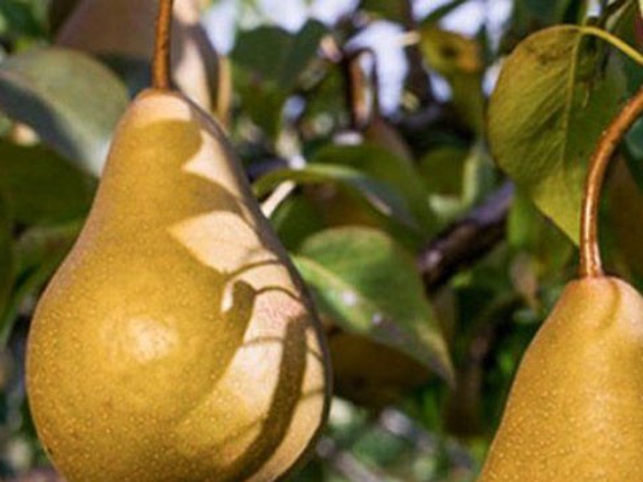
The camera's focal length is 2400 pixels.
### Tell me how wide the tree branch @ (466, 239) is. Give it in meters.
Around 0.012 m across.

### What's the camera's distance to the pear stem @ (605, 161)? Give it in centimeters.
Its depth is about 48.9 cm.

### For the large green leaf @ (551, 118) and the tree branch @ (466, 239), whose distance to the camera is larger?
The tree branch lies farther out.

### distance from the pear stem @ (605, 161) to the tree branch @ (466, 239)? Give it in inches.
It's about 7.2 in.

